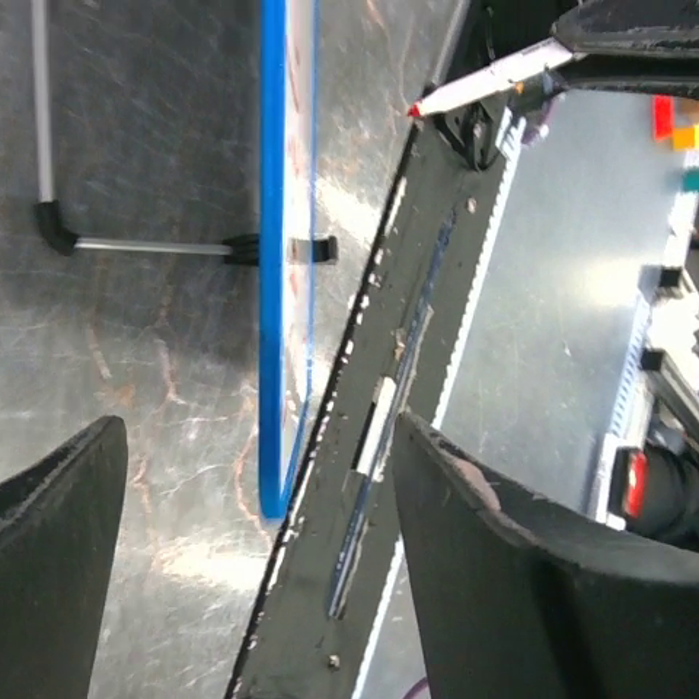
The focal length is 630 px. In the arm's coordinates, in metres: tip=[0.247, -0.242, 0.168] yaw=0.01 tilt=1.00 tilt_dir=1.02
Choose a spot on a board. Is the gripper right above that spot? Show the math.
Board: at (280, 319)
Where the gripper would land: (20, 370)
Offset right in the image ≈ 0.008 m
Offset up in the image ≈ 0.026 m
Image right, in the arm's axes = (cos(yaw), sin(yaw)) = (cos(0.01), sin(0.01)) = (1.000, 0.010)
Image up, in the arm's axes = (-sin(yaw), cos(yaw)) = (-0.010, 1.000)
Move = offset right * image right + offset up * image up = 0.008 * (1.000, 0.010) + 0.026 * (-0.010, 1.000) = (0.008, 0.026) m
Target = tip + move = (0.247, -0.242) + (0.008, 0.026) = (0.255, -0.216) m
Distance to move = sqrt(0.008^2 + 0.026^2) = 0.027 m
Lined up (within 0.02 m)? 0.027 >= 0.02, so no
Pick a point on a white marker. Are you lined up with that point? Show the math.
White marker: at (545, 57)
Where the gripper would land: (20, 370)
Offset right in the image ≈ 0.126 m
Offset up in the image ≈ 0.114 m
Image right, in the arm's axes = (cos(yaw), sin(yaw)) = (cos(0.01), sin(0.01)) = (1.000, 0.010)
Image up, in the arm's axes = (-sin(yaw), cos(yaw)) = (-0.010, 1.000)
Move = offset right * image right + offset up * image up = 0.126 * (1.000, 0.010) + 0.114 * (-0.010, 1.000) = (0.125, 0.115) m
Target = tip + move = (0.247, -0.242) + (0.125, 0.115) = (0.372, -0.127) m
Distance to move = sqrt(0.125^2 + 0.115^2) = 0.170 m
Lined up (within 0.02 m)? 0.170 >= 0.02, so no
